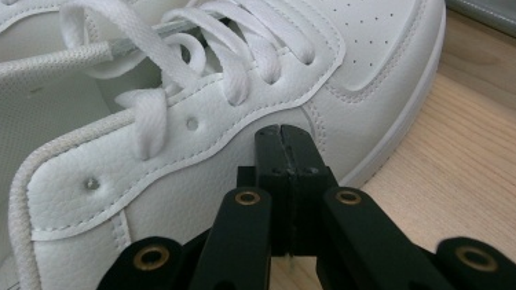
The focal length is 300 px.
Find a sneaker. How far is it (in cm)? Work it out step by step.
Location: (315, 58)
Edge pixels: (11, 194), (444, 16)
Apparent size = sqrt((444 - 11)**2 + (194 - 16)**2) = 468 px
Physical size ~ 17.1 cm
Distance = focal length * physical size / apparent size = 300 * 17.1 / 468 = 11.0 cm
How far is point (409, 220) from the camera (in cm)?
14.3
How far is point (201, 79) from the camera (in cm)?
10.0
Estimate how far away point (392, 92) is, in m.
0.132
